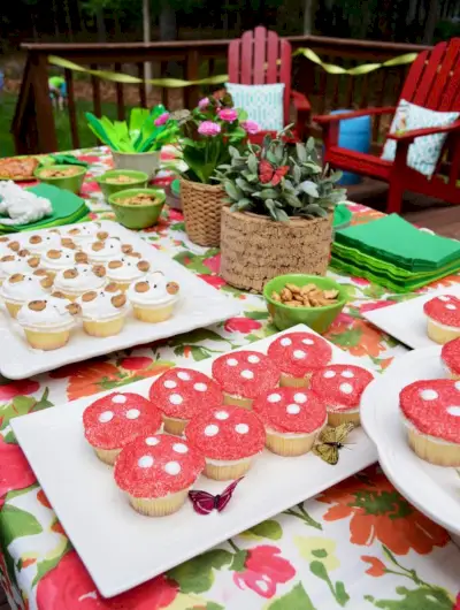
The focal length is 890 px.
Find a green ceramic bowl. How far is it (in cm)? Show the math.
Position in the image: (304, 313)
Endpoints: (265, 298), (343, 306)
Apparent span = sqrt((343 - 265)^2 + (306 - 298)^2) = 78 px
Real span: about 9.1 cm
Distance = focal length * real span / apparent span = 890 * 9.1 / 78 = 103.8 cm
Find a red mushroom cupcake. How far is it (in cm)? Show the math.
Position in the image: (158, 473)
Endpoints: (123, 490), (199, 452)
Apparent span = sqrt((199 - 123)^2 + (490 - 452)^2) = 85 px
Real span: about 7.4 cm
Distance = focal length * real span / apparent span = 890 * 7.4 / 85 = 77.5 cm
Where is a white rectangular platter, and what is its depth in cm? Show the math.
Position in the image: (181, 532)
Endpoints: (53, 501), (374, 459)
Apparent span = sqrt((374 - 53)^2 + (501 - 459)^2) = 324 px
Real span: about 28.7 cm
Distance = focal length * real span / apparent span = 890 * 28.7 / 324 = 78.8 cm
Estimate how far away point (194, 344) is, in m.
1.03
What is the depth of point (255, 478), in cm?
81.2
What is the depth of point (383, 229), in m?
1.25
